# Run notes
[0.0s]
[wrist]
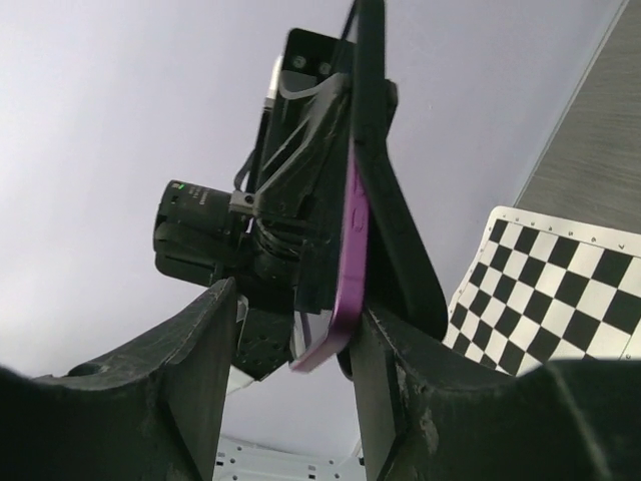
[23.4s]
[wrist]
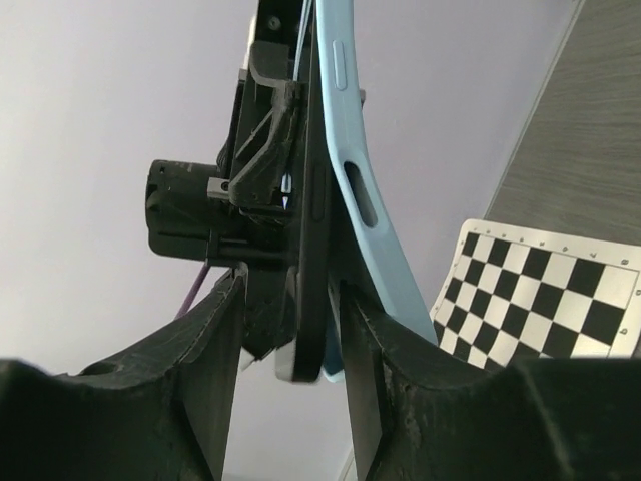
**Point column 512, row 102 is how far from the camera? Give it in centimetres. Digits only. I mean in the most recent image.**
71

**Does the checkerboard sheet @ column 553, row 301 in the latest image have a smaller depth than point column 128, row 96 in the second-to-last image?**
Yes.

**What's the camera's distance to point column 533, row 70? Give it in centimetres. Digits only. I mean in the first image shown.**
69

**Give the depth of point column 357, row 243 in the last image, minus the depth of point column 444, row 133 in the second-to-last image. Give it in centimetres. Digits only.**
-58

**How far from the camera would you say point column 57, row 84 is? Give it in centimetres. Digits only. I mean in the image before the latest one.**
61

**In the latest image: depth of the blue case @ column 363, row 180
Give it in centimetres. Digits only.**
12

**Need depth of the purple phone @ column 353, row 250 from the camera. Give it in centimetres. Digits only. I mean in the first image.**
12

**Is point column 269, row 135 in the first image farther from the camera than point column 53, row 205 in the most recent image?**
No.

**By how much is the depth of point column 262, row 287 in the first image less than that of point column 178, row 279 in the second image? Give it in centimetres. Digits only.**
36

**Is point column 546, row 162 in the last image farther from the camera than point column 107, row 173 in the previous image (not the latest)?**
No.

